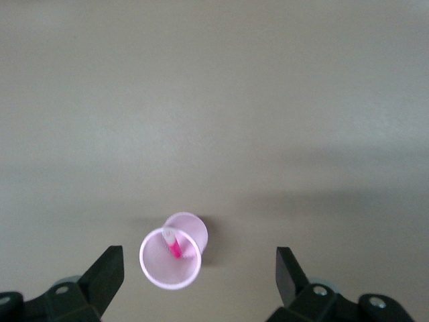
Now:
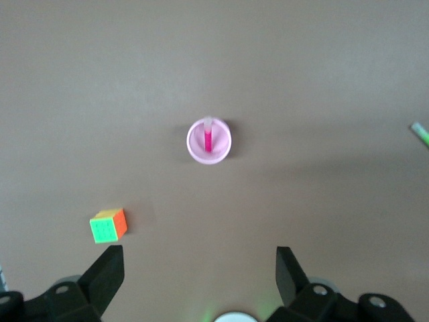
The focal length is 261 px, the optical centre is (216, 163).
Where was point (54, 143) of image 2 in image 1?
out of view
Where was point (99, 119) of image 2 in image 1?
[43, 199]
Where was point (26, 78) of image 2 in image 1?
out of view
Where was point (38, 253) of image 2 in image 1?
out of view
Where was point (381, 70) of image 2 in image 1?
[412, 169]
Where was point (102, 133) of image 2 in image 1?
[45, 218]
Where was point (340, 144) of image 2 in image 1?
[355, 262]
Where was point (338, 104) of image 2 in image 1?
[352, 209]
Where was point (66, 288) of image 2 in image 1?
on the gripper
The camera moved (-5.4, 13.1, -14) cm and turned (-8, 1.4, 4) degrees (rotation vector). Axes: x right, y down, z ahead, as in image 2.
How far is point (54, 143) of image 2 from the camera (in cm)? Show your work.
Same point in image 1: out of view, so can't triangulate
Estimated depth ~ 64.7 cm
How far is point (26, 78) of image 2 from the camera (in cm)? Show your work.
Same point in image 1: out of view, so can't triangulate
Estimated depth ~ 61.6 cm
